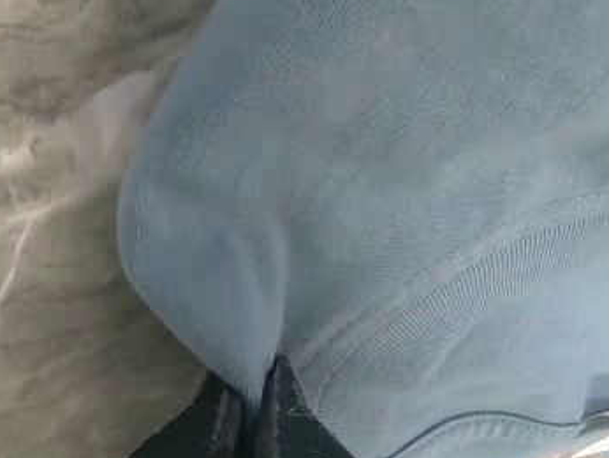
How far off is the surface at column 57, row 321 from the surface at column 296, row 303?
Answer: 5 cm
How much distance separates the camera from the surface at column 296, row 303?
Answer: 15 cm
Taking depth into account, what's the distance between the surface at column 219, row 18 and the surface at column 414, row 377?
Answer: 10 cm
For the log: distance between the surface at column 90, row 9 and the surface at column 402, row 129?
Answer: 6 cm
